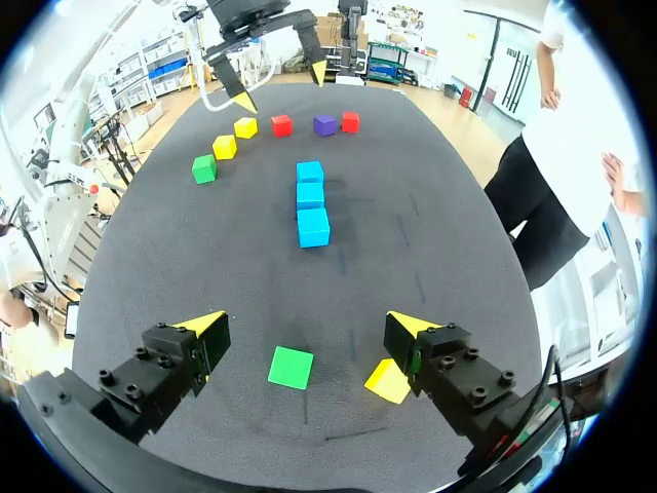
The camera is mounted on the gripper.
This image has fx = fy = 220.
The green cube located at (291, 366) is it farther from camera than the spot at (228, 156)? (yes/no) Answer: No
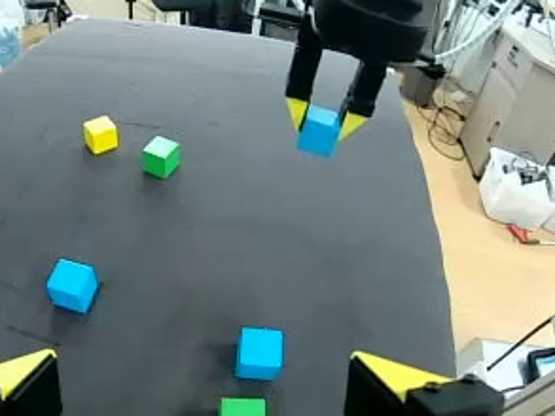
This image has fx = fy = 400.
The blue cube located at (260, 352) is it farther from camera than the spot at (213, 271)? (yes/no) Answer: No
